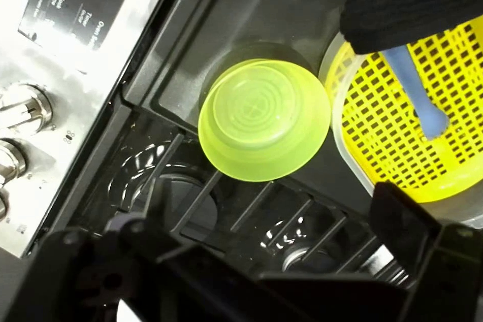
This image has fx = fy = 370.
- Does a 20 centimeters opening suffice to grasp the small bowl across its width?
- yes
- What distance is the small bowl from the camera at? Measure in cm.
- 37.0 centimeters
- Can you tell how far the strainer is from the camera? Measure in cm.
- 36.6 centimeters
